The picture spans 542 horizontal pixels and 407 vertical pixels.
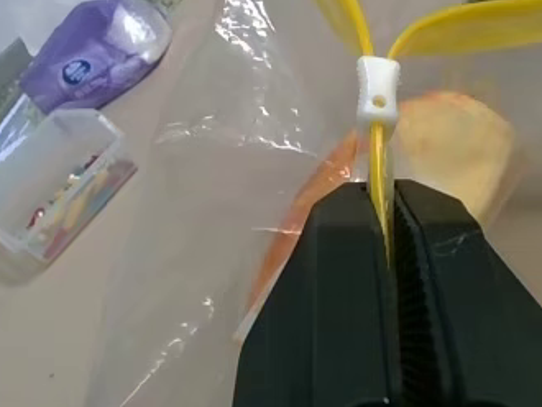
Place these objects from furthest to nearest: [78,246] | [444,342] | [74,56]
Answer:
1. [74,56]
2. [78,246]
3. [444,342]

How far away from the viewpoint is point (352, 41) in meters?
0.12

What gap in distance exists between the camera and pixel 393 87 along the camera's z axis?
0.336 ft

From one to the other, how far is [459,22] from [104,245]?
271mm

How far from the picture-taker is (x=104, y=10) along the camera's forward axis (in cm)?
51.6

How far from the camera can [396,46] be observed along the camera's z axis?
0.369 feet

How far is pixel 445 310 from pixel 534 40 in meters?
0.09

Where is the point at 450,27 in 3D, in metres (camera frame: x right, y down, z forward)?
(0.033, -0.033, 0.115)

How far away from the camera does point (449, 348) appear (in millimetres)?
63

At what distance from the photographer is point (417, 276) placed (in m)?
0.07

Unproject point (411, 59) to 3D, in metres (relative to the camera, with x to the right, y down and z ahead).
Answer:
(0.027, -0.027, 0.120)

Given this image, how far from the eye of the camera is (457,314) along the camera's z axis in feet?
0.22

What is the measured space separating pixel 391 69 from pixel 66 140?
38.5cm

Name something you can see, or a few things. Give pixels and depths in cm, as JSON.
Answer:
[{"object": "white slider", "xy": [380, 89], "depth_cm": 10.1}]

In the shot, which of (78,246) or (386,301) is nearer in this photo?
(386,301)

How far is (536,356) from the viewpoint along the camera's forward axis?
63mm

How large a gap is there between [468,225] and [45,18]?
527 mm

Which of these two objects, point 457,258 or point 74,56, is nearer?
point 457,258
